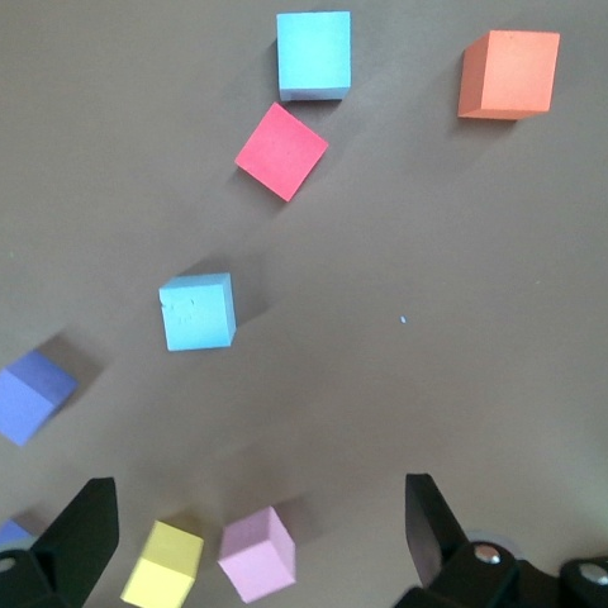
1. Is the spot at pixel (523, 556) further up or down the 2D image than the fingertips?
Down
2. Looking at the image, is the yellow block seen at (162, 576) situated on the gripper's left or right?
Left
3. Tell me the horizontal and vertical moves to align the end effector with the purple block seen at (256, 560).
Left 27 millimeters; down 254 millimeters
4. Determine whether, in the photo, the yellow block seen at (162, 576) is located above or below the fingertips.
Below
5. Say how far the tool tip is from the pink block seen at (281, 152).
Roughly 323 millimeters
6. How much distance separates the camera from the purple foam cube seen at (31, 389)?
Roughly 475 millimeters
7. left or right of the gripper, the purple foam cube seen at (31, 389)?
Left
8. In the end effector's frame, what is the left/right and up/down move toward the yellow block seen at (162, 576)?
Left 127 millimeters; down 272 millimeters
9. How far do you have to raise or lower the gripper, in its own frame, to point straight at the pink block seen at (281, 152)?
Up 161 millimeters
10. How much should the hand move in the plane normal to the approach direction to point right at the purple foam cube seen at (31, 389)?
Left 243 millimeters; down 57 millimeters
